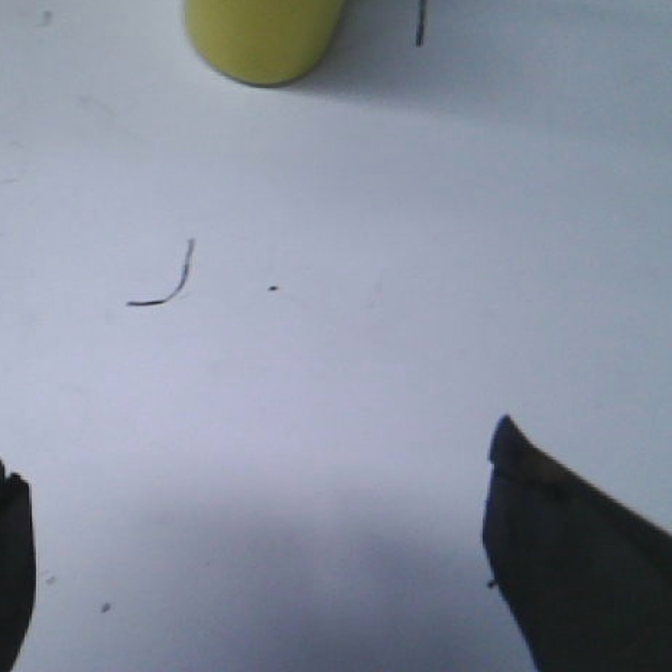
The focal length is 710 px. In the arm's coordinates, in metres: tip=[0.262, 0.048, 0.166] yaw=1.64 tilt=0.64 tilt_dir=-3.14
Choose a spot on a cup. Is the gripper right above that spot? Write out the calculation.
Cup: pixel (262, 29)
Where the gripper would land: (237, 508)
Gap right in the picture ≈ 0.011 m
Gap up in the picture ≈ 0.166 m
Picture right, in the arm's axes = (cos(yaw), sin(yaw)) = (cos(1.64), sin(1.64)) = (-0.069, 0.998)
Picture up, in the arm's axes = (-sin(yaw), cos(yaw)) = (-0.998, -0.069)
Move = gap right × picture right + gap up × picture up = 0.011 × (-0.069, 0.998) + 0.166 × (-0.998, -0.069) = (-0.166, 0.000) m
Target = tip + move = (0.262, 0.048) + (-0.166, 0.000) = (0.096, 0.048) m
Distance to move = √((-0.166)² + 0.000²) = 0.166 m
Lined up (within 0.02 m)? 0.166 ≥ 0.02, so no
